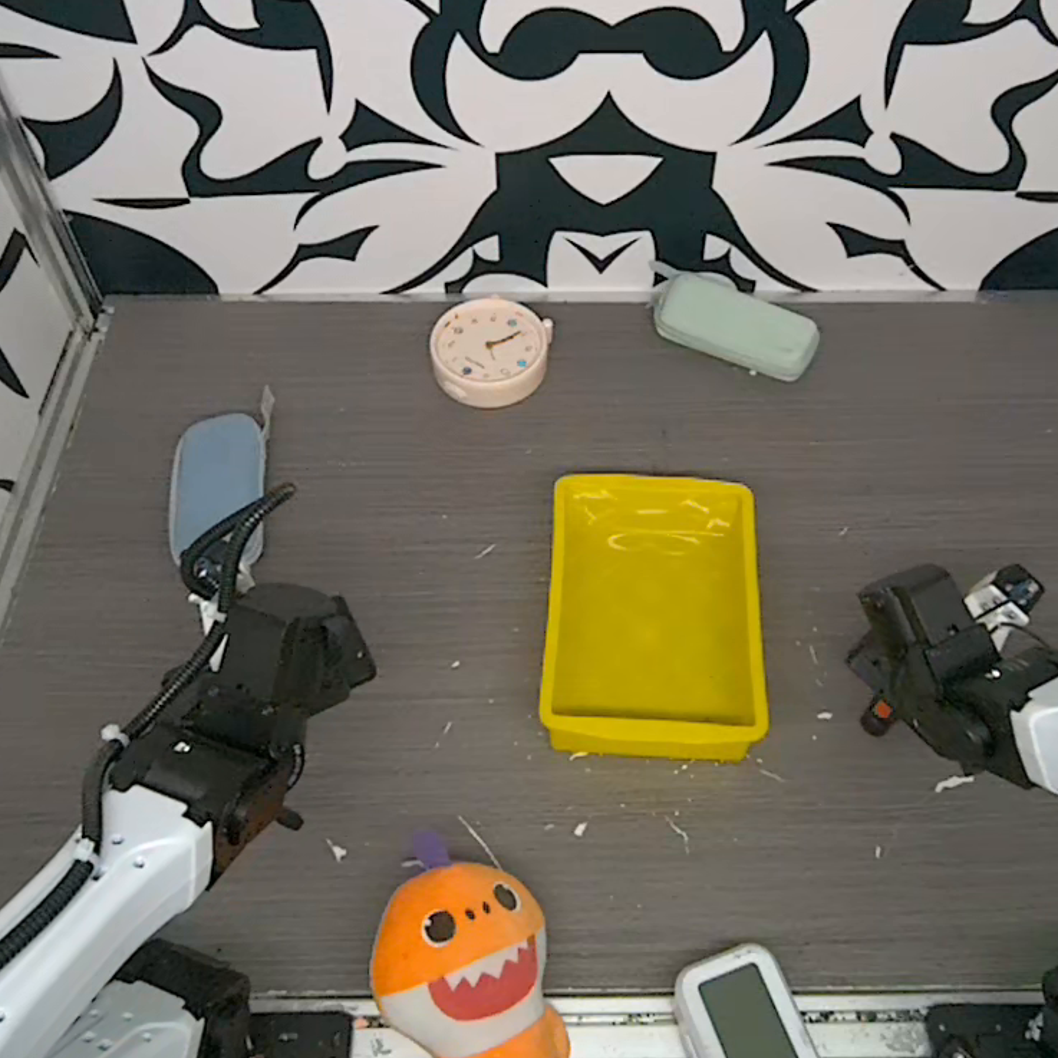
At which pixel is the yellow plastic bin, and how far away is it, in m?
(655, 646), 0.974 m
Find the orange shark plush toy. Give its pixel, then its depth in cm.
(458, 958), 71.9 cm
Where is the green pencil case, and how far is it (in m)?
(774, 339), 1.167 m
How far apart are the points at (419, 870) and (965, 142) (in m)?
0.877
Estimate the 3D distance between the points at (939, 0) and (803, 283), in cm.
35.9
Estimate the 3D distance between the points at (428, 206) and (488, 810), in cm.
63.4
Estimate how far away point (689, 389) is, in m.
1.175
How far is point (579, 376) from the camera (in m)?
1.173
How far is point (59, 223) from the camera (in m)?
1.185
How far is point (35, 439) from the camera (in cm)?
118.3
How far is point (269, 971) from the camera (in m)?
0.811
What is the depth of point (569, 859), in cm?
85.7
